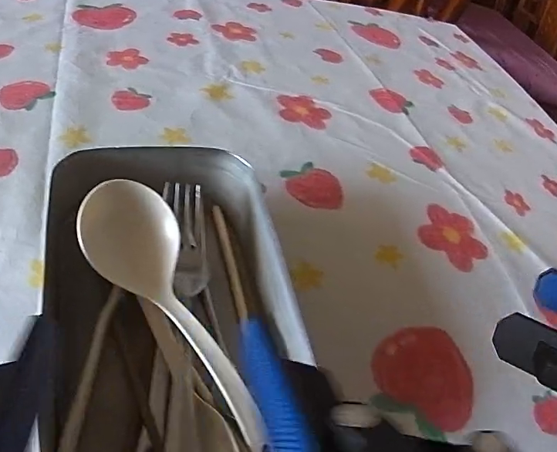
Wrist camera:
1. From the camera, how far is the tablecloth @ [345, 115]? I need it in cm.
Approximately 46.8 cm
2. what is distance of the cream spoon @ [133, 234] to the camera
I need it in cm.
Approximately 24.5 cm
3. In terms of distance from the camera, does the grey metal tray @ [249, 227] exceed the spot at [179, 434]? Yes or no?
Yes
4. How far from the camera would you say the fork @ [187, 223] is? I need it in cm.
Approximately 27.3 cm
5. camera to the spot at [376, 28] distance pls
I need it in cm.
Approximately 67.7 cm
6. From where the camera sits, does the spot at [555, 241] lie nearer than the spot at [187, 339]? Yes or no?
No
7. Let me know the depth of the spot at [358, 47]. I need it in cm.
Approximately 60.1 cm
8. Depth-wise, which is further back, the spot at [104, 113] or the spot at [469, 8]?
The spot at [469, 8]
